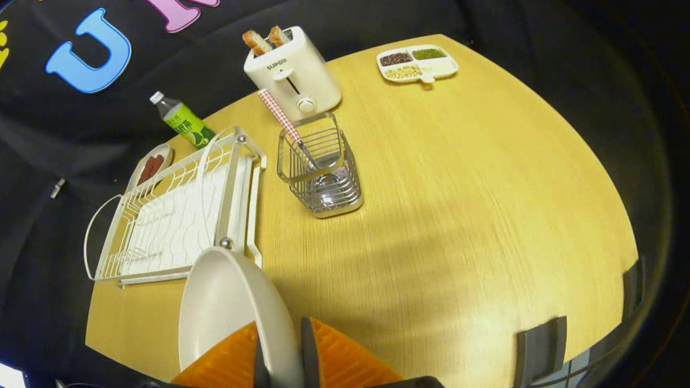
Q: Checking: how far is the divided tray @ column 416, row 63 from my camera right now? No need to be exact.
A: I'd estimate 45 cm.
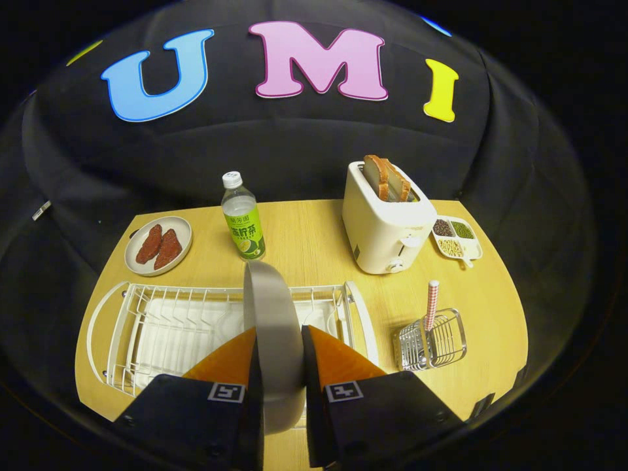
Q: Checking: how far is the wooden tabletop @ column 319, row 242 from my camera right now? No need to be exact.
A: I'd estimate 48 cm.
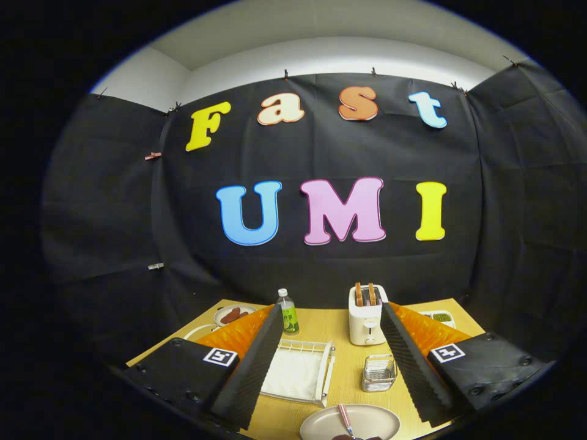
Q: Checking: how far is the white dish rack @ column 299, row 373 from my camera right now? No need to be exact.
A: I'd estimate 39 cm.
